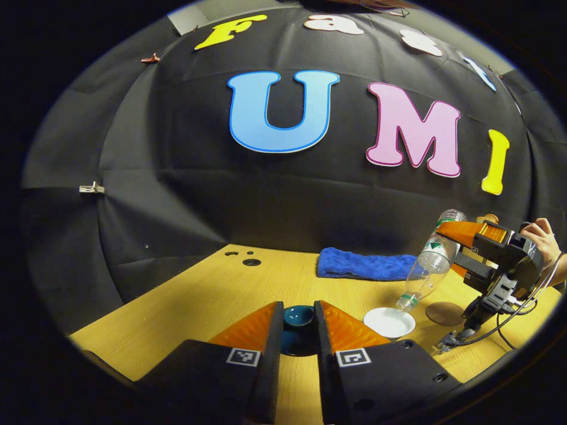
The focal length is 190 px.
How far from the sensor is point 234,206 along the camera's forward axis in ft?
2.00

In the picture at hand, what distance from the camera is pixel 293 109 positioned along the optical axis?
0.46 metres

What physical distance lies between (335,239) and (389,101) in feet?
1.76

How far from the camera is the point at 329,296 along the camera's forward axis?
0.38 meters

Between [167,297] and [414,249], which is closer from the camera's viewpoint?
[167,297]

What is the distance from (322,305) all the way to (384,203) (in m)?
0.49

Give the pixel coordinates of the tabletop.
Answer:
(199, 301)

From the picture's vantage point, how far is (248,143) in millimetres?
493

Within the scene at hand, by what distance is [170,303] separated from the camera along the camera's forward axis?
287 mm

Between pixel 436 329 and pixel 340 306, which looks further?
pixel 340 306

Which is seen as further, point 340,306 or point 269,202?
point 269,202

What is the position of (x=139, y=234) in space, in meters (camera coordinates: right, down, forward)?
(-0.529, 0.084, 0.548)

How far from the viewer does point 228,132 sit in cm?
50.0

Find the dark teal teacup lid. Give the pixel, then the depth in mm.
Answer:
(298,317), 120 mm

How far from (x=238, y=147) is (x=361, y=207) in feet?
1.37

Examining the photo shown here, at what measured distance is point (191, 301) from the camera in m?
0.31

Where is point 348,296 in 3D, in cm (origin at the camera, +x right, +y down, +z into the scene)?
(14.0, 21.2, 36.8)

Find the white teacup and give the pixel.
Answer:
(390, 322)

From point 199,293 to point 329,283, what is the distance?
1.019 ft

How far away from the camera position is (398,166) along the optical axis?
0.47m
